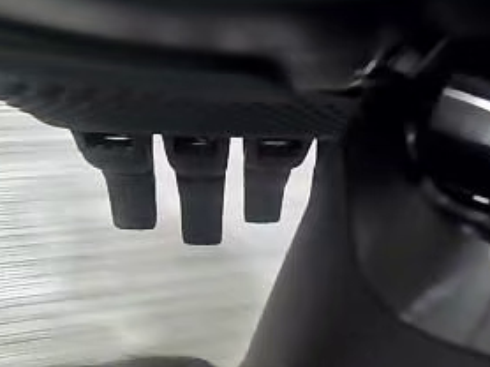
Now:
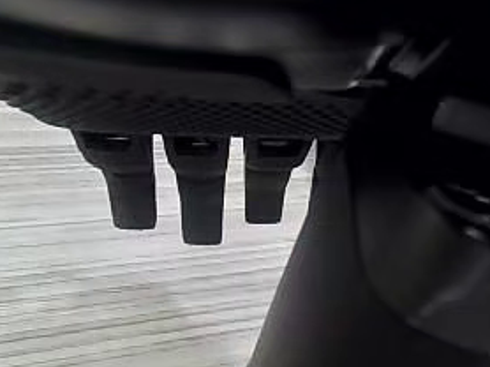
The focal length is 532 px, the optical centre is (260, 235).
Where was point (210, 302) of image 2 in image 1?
hidden
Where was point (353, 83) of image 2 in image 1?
on the gripper
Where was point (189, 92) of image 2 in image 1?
on the gripper
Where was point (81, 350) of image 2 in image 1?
hidden
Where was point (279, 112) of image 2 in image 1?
on the gripper
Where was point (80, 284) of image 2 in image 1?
out of view
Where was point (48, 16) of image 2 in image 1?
on the gripper
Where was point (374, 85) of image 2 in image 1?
on the gripper
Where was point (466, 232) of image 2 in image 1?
on the gripper
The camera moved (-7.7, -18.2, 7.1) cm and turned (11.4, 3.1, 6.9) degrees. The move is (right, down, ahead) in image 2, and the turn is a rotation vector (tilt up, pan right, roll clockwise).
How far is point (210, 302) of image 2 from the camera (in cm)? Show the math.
Match in image 1: hidden, so can't triangulate
Depth by eye ≈ 60.6 cm
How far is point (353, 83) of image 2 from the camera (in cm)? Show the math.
Match in image 1: it moves with the camera, so can't triangulate
Depth by eye ≈ 6.3 cm
